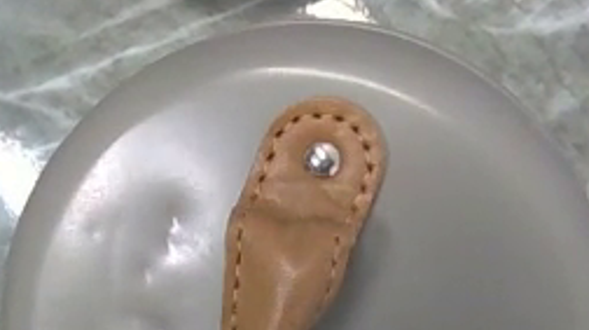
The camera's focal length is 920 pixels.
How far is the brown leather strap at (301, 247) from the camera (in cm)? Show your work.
Real span ≈ 1.9 cm
Opposite edges: (230, 219), (347, 266)
Span in the image = √((347 - 230)² + (266 - 219)²) = 126 px
Depth = focal length · real span / span in the image = 920 · 1.9 / 126 = 13.9 cm
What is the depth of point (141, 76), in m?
0.151
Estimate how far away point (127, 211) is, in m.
0.149
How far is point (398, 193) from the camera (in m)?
0.146
